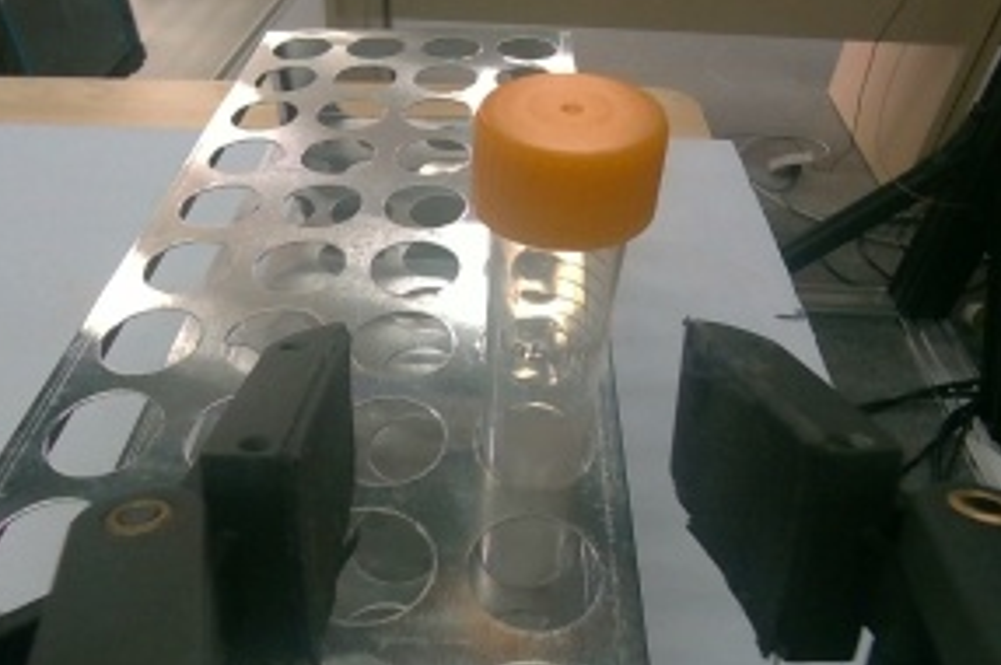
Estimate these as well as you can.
Can you estimate how wide the orange cap @ (568, 127) actually is (cm)? Reply in plain English.

Something like 2.1 cm.

How far away does the orange cap @ (568, 127) sit from the point where this was shot (cm)? Reply in plain English.

8.3 cm or so.

